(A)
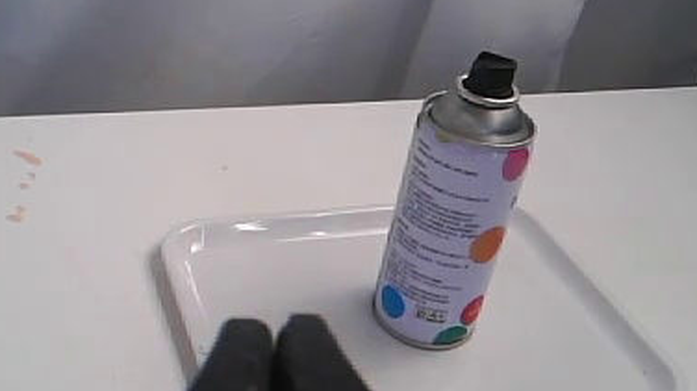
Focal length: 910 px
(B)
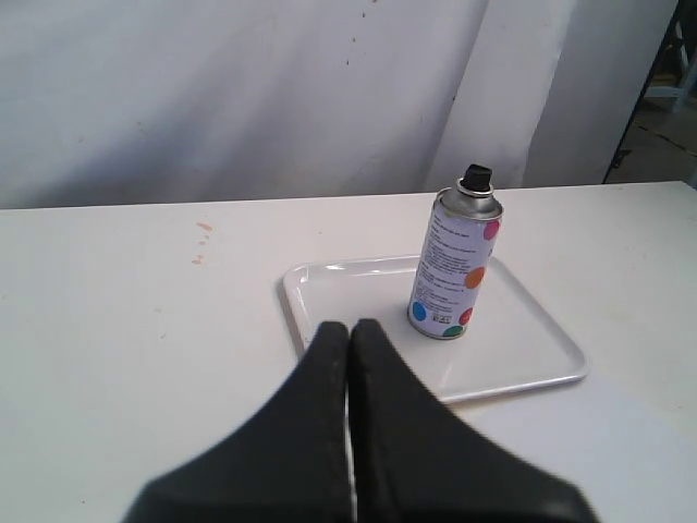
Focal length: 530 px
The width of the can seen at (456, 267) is 6.1 centimetres.
